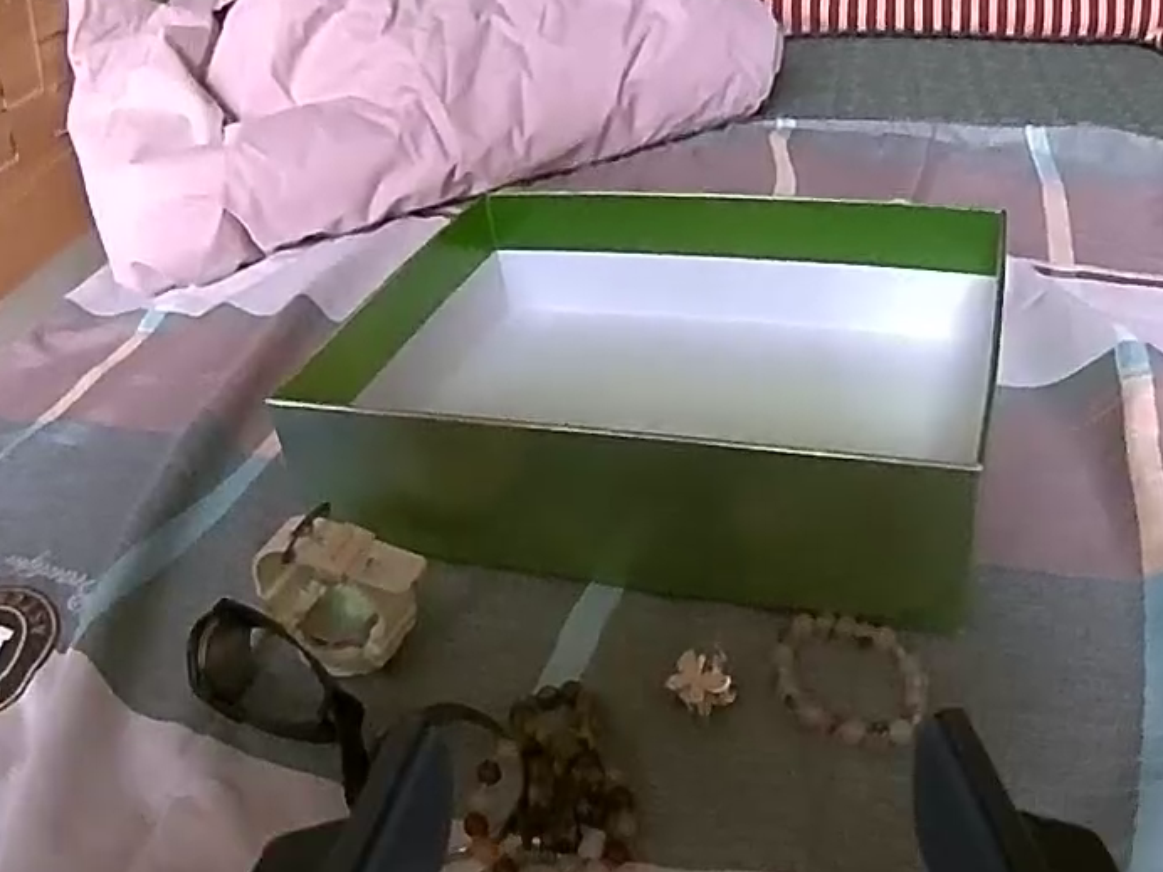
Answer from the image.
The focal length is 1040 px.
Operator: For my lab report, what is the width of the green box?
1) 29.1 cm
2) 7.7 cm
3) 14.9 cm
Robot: 1
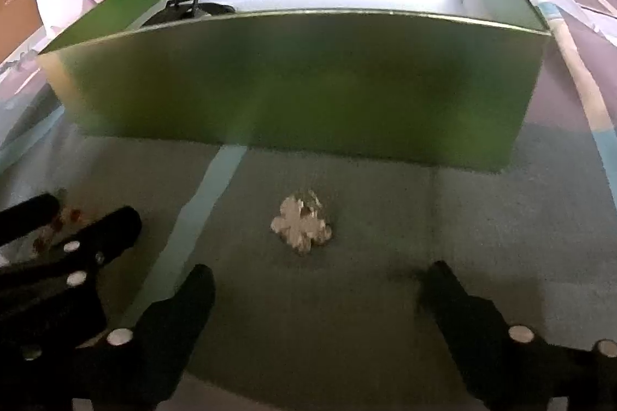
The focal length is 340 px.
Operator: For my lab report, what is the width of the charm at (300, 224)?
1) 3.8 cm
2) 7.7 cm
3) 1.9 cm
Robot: 3
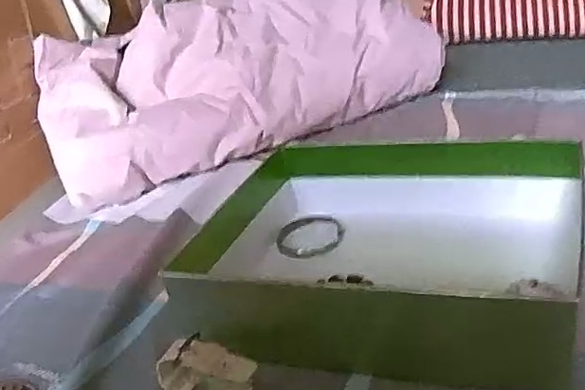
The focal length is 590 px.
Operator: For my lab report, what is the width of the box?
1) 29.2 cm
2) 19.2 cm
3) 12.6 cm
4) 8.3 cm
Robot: 1
